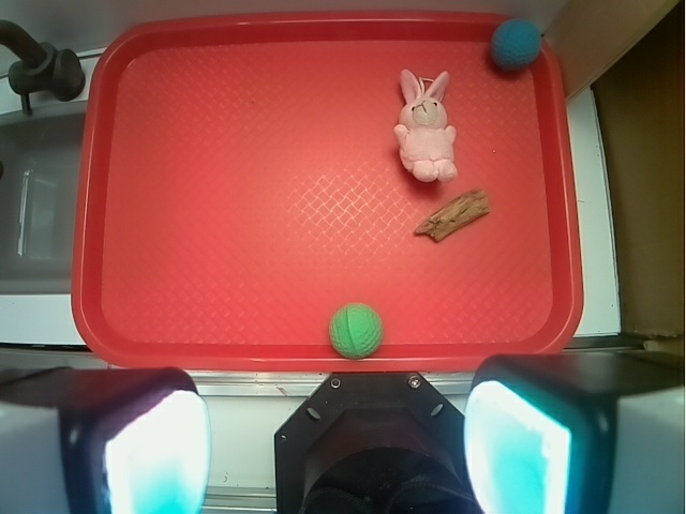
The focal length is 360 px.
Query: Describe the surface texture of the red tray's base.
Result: a fine raised crosshatch pattern
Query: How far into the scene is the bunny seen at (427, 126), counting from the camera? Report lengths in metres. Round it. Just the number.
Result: 0.26
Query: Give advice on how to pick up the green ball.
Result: Close the fingers evenly on opposite sides of its middle so it doesn't roll away.
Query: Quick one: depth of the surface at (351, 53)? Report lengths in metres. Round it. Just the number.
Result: 0.31
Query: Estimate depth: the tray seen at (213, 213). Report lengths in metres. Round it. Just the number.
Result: 0.30
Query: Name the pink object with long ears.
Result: a plush bunny
